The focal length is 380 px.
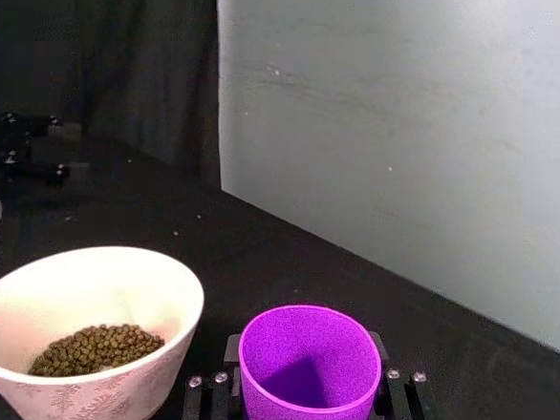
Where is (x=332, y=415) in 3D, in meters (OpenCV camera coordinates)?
(0.016, 0.062, 0.113)

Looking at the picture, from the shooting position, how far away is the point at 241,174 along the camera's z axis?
3.357 feet

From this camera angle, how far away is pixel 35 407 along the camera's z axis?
19.3 centimetres

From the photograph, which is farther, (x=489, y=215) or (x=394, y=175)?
(x=394, y=175)

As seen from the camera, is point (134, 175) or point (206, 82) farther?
point (206, 82)

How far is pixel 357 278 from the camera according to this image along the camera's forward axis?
437mm

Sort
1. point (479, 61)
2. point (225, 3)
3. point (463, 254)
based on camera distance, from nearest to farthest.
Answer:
point (479, 61), point (463, 254), point (225, 3)

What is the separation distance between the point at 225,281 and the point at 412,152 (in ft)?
1.52

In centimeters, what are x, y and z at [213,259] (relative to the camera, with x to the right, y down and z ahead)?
(-7.9, 5.8, 44.7)

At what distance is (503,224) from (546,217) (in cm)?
6.2

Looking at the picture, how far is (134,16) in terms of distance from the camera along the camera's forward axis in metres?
0.82

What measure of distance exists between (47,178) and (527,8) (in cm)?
67.3

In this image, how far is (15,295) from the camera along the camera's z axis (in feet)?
0.80

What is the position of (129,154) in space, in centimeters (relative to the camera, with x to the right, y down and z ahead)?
(-30.2, -11.2, 75.0)

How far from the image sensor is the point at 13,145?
0.37 meters

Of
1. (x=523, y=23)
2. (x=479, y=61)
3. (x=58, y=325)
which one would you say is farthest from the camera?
(x=479, y=61)

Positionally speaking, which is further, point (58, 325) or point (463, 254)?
point (463, 254)

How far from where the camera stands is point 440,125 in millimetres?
662

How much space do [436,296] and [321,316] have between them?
1.038 ft

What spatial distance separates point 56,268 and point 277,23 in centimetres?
73.9

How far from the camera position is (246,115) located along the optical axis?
957 millimetres

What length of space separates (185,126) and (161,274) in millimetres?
710

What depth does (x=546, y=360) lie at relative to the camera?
1.151ft
